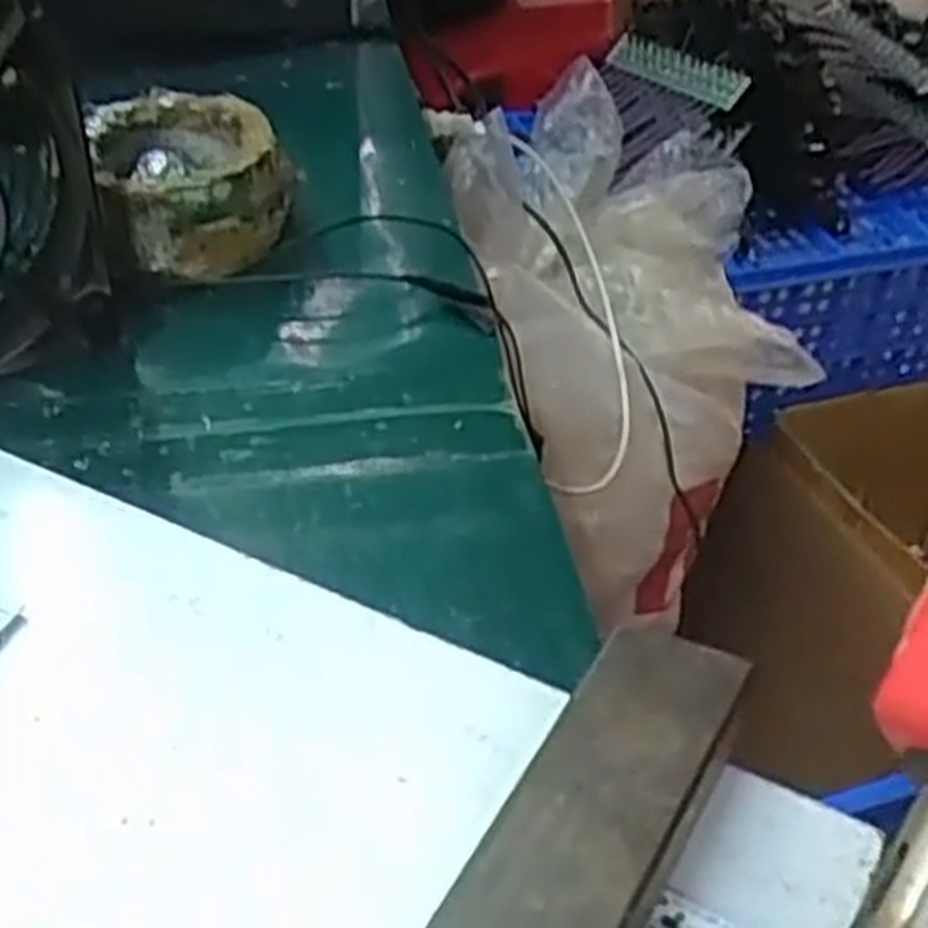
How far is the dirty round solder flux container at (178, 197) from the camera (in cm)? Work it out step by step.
Endpoints: (94, 180), (295, 180)
Real size ≈ 7.8 cm
Size in pixels = 295 − 94 = 201 px
Focal length ≈ 1160 px
Depth = focal length × real size / size in pixels = 1160 × 7.8 / 201 = 45.0 cm
